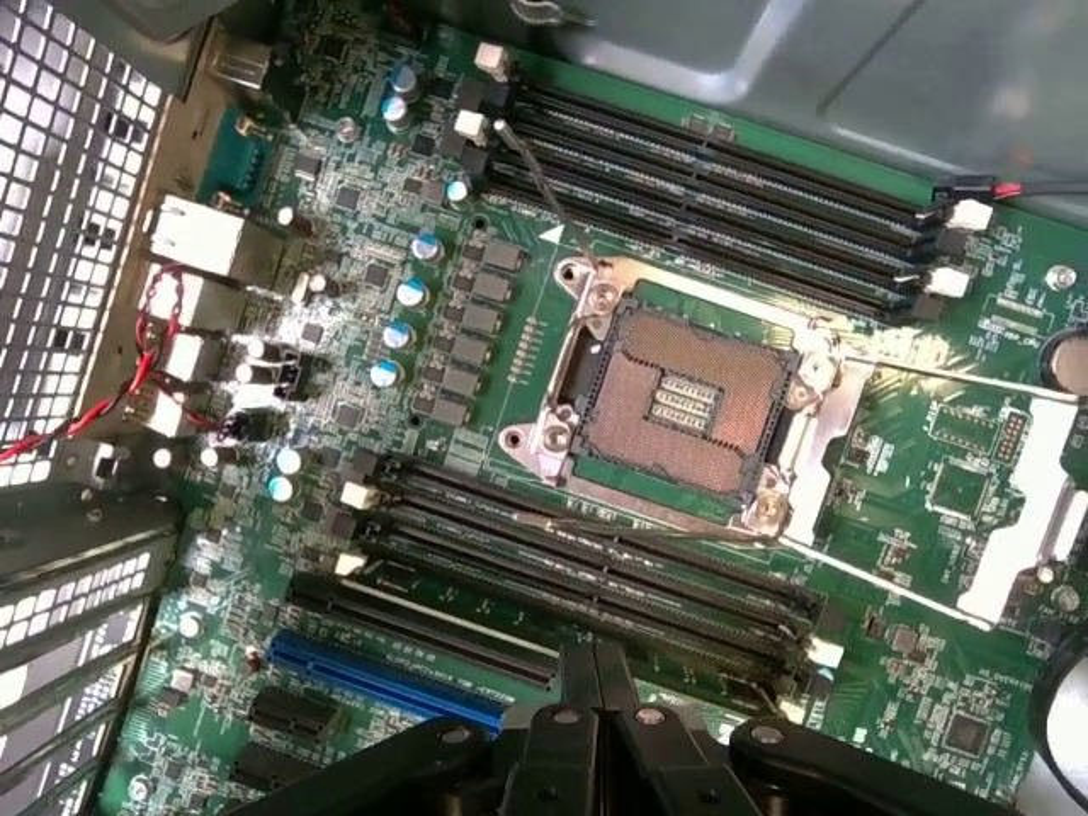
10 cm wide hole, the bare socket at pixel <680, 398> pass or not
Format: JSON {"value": true}
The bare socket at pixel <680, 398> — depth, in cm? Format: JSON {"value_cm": 21.3}
